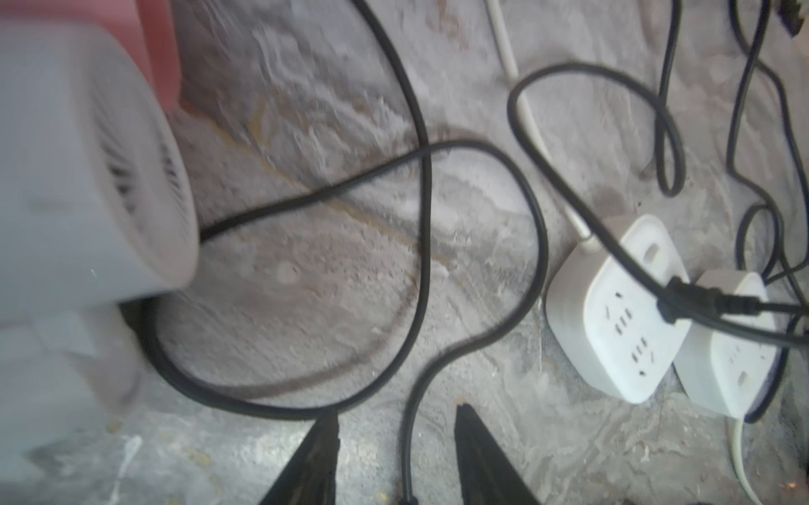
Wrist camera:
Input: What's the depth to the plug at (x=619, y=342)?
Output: About 17.0 cm
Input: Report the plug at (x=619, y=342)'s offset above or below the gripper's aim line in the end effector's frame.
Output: Down 3.1 cm
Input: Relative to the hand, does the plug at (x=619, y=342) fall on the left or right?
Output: Right
